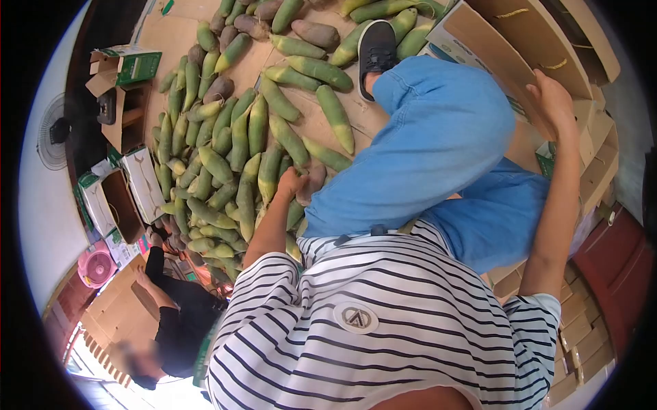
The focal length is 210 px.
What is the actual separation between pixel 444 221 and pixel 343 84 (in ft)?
1.443

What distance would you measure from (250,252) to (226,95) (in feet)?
1.929

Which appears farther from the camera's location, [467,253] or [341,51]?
[341,51]

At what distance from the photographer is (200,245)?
67.5cm

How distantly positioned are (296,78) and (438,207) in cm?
51.1

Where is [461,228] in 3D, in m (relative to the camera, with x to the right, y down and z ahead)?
(0.235, 0.055, 0.358)

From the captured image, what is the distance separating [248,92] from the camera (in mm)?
572

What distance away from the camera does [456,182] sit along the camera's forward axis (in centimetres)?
19.7

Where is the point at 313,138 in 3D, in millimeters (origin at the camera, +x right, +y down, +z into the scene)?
(-86, -197, 652)

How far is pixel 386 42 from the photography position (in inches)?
16.06

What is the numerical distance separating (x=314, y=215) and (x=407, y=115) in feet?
0.803

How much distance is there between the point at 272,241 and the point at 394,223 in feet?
0.744

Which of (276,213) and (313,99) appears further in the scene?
(313,99)

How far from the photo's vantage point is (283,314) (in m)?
0.166

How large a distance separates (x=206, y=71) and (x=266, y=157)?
16.41 inches

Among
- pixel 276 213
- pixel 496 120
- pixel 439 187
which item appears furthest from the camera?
pixel 276 213

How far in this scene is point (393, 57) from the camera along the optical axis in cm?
43.8

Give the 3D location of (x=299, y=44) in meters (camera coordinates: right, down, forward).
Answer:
(-0.117, -0.448, 0.474)

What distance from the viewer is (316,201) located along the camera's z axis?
380mm

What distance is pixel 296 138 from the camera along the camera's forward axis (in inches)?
24.91

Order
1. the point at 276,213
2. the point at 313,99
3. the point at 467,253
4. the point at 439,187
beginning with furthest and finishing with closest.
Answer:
the point at 313,99, the point at 276,213, the point at 467,253, the point at 439,187

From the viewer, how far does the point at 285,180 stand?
21.76 inches
